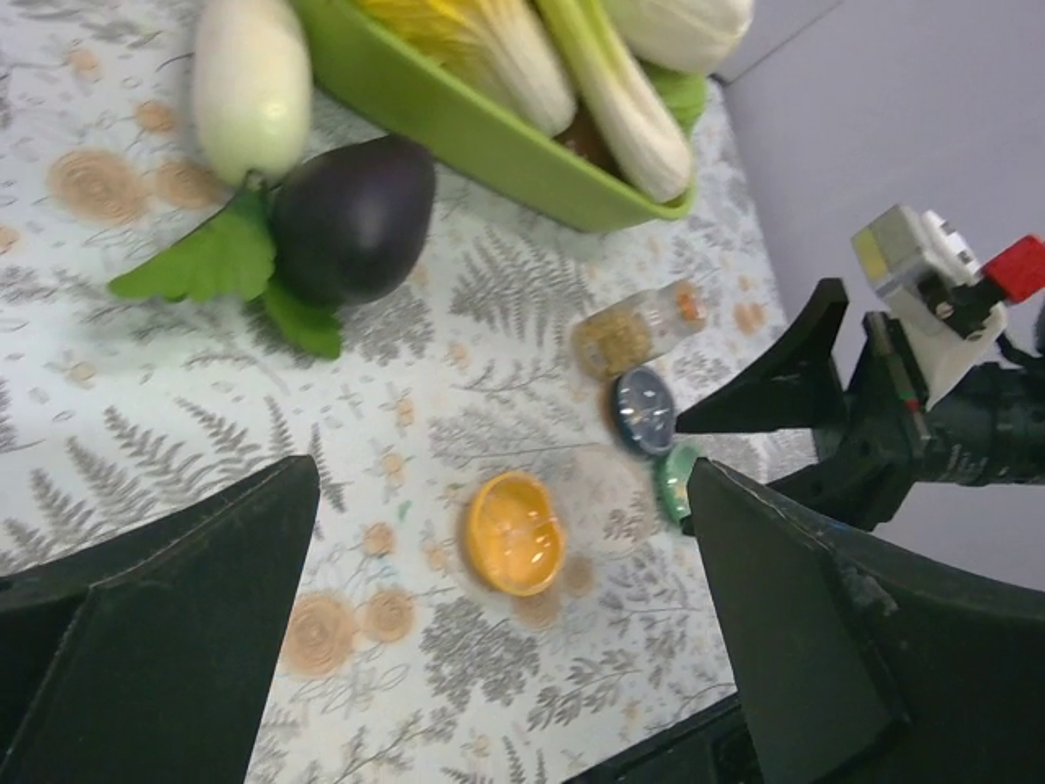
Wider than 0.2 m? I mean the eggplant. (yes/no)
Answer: no
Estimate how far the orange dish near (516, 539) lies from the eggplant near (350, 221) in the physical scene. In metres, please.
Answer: 0.213 m
